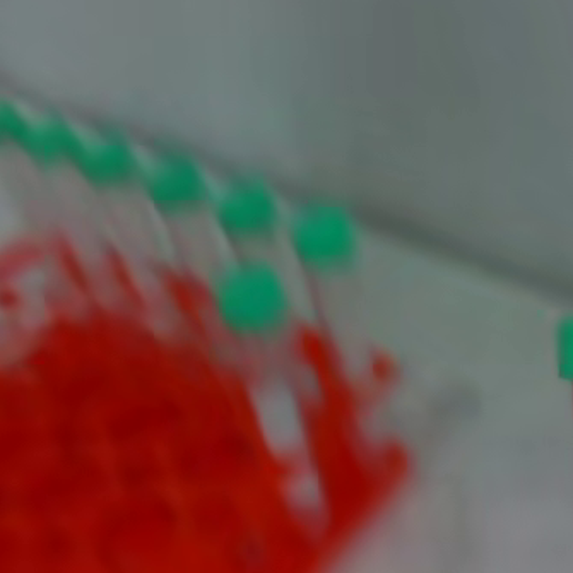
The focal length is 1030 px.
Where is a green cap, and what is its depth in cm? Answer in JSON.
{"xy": [248, 291], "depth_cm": 32.9}
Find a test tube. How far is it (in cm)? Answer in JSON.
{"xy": [279, 380], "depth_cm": 35.0}
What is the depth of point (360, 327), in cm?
37.6
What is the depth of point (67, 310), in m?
0.463
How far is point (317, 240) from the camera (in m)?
0.349
